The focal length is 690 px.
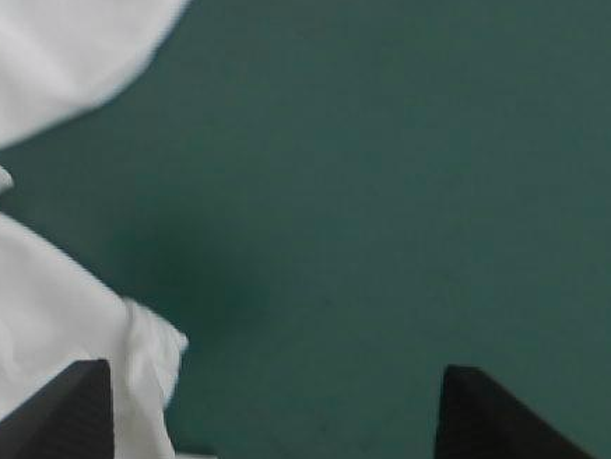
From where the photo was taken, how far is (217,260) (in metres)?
0.298

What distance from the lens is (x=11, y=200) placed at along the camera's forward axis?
0.278 metres

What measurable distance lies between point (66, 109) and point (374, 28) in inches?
5.45

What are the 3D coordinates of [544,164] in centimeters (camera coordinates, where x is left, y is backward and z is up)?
(-11.1, -33.1, 3.0)

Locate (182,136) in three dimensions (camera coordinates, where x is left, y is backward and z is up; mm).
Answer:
(53, -293, 40)

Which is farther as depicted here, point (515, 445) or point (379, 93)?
point (379, 93)

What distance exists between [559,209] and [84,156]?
0.218 metres

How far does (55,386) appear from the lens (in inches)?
4.08

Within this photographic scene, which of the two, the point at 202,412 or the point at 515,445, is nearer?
the point at 515,445

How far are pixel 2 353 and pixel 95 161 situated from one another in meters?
0.086

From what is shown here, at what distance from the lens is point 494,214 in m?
0.326

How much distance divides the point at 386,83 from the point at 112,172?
12.7 centimetres

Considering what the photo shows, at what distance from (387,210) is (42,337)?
15.8cm

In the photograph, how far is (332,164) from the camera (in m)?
0.309

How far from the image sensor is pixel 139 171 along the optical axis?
11.41 inches

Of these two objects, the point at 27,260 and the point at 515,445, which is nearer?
the point at 515,445

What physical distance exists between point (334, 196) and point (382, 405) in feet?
0.318

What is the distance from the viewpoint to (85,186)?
0.935ft

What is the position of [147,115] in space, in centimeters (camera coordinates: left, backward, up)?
(6.7, -29.0, 4.8)

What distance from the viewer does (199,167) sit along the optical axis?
0.969 feet

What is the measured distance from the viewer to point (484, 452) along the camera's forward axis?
101 millimetres
